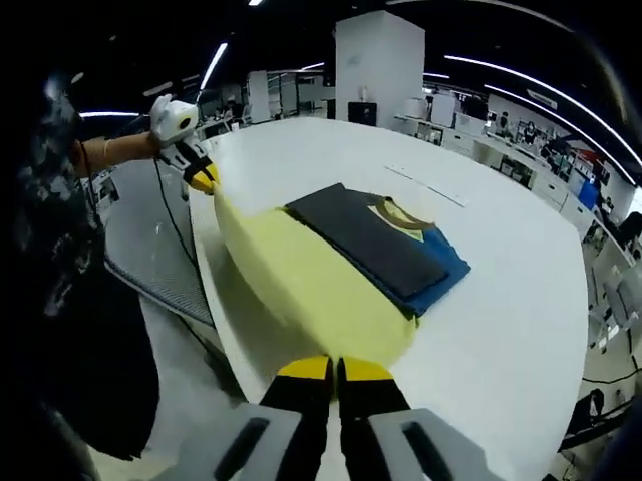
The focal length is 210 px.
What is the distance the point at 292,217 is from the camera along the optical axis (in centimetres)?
40.2

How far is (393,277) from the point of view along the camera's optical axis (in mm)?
283

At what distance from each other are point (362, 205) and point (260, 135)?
1.068m

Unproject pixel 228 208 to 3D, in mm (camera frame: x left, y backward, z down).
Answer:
(136, -253, -64)

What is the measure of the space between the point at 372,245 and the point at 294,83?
19.959ft

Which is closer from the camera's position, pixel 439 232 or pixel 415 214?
pixel 439 232

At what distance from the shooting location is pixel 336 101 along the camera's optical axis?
2.493 metres

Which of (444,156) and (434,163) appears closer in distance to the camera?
(434,163)

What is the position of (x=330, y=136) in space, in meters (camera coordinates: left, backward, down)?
(0.000, -0.957, -0.616)

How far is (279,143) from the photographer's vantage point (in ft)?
2.881

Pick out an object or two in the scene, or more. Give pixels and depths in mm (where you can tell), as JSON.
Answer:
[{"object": "white mesh chair", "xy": [150, 241]}, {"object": "yellow garment", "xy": [301, 281]}, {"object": "folded dark grey garment", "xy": [365, 241], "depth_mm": 341}, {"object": "table", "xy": [502, 311], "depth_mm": 238}]

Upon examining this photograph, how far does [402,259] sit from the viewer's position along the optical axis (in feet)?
1.014

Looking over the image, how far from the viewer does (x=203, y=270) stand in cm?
30.9

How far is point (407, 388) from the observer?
0.182 metres

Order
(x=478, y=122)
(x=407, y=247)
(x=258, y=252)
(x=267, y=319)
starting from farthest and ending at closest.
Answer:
(x=478, y=122), (x=407, y=247), (x=267, y=319), (x=258, y=252)

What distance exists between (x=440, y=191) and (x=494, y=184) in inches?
14.03

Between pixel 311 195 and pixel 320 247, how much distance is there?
0.165m

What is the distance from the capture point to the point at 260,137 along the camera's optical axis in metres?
1.043
